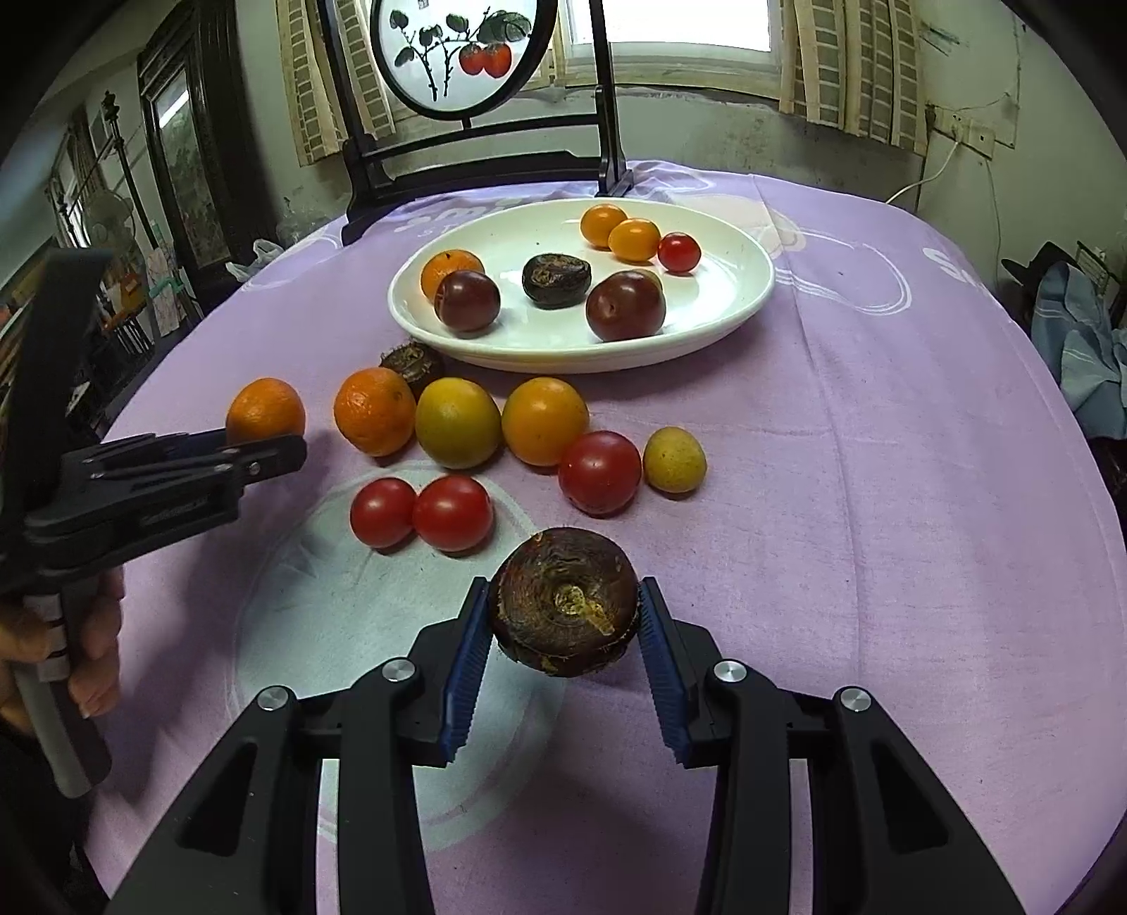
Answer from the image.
For grasp planning purposes, which is wider in reality, the brown fruit located at [565, 592] or the small red tomato located at [381, 506]? The brown fruit.
would the white plate located at [730, 284] travel farther from the camera or closer to it on its way to the brown fruit located at [565, 592]? Closer.
The small red tomato located at [381, 506] is where the brown fruit located at [565, 592] needs to go. Does it have to move closer to the camera or farther from the camera? Farther.
Which side is the small red tomato located at [381, 506] on compared to the brown fruit located at [565, 592] in the image, right or left? Left.
To end up at the white plate located at [730, 284], should the small red tomato located at [381, 506] be nudged left or right? Right.
With the small red tomato located at [381, 506] as the fixed target, is the white plate located at [730, 284] moved down or up in the image? Down.
To get to the white plate located at [730, 284], does the brown fruit located at [565, 592] need to travel up or down in the frame? Up.
